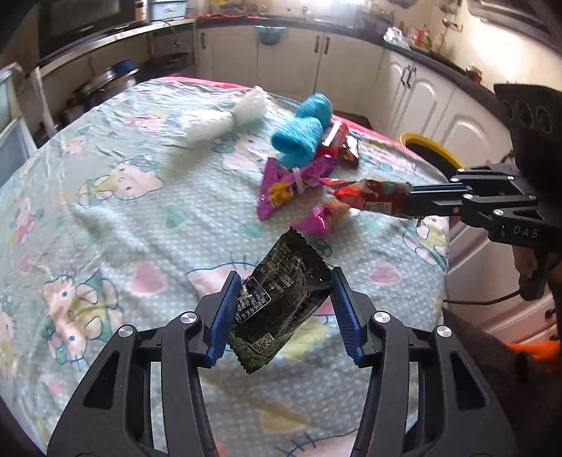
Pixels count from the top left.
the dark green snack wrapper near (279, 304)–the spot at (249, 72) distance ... 159.8 centimeters.
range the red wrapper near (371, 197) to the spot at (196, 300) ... 14.3 centimeters.
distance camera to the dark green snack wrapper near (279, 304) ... 10.6 centimeters.
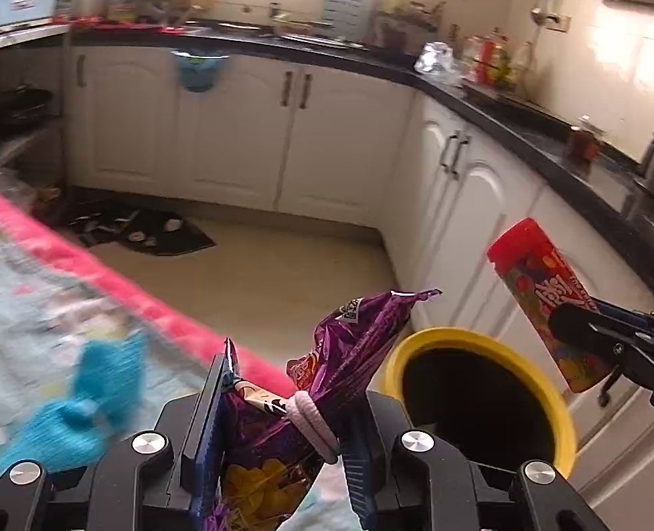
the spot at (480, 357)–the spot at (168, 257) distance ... 114.4 centimeters.
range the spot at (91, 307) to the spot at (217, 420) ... 33.6 centimeters.
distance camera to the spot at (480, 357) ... 55.0 centimeters.
